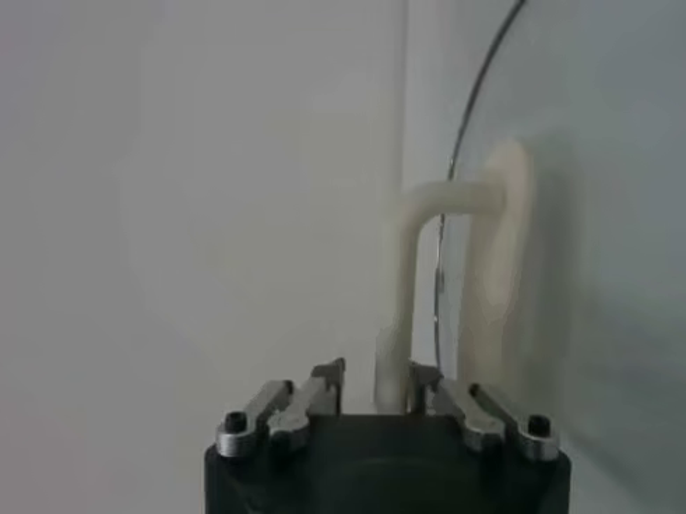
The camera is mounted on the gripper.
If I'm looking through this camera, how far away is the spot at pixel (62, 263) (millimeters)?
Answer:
It's 487 mm away.
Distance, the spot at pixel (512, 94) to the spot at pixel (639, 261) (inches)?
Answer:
4.5 in or so.
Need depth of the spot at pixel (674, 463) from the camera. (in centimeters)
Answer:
Roughly 11.9 cm from the viewpoint.
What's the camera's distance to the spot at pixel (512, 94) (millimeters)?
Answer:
Close to 215 mm.
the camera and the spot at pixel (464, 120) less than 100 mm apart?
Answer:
No.
